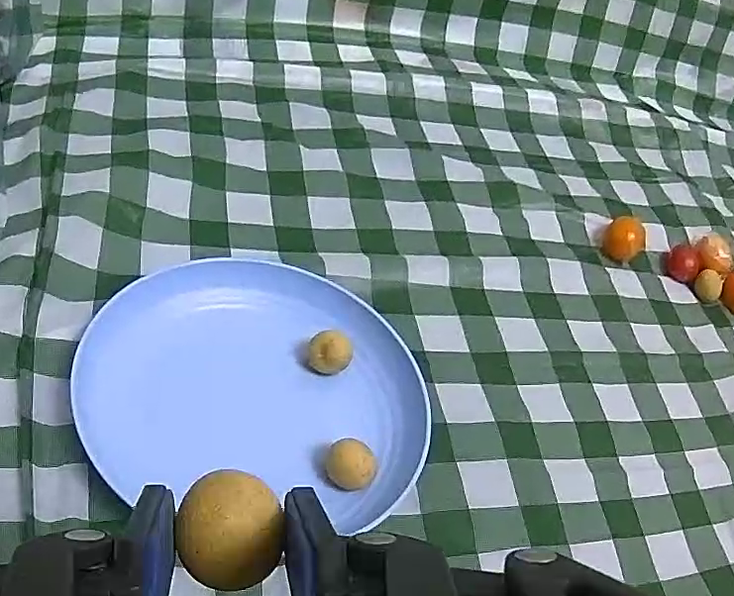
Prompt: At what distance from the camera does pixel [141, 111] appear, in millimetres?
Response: About 557 millimetres from the camera.

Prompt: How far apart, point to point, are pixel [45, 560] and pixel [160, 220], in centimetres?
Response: I'd say 42.0 centimetres.

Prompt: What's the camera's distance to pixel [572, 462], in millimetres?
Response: Pixel [572, 462] sits about 442 millimetres away.

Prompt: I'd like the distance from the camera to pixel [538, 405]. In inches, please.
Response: Roughly 18.3 inches from the viewpoint.

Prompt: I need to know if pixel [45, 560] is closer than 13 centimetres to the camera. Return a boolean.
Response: true

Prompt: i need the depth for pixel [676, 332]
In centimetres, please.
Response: 55.8 centimetres, roughly.

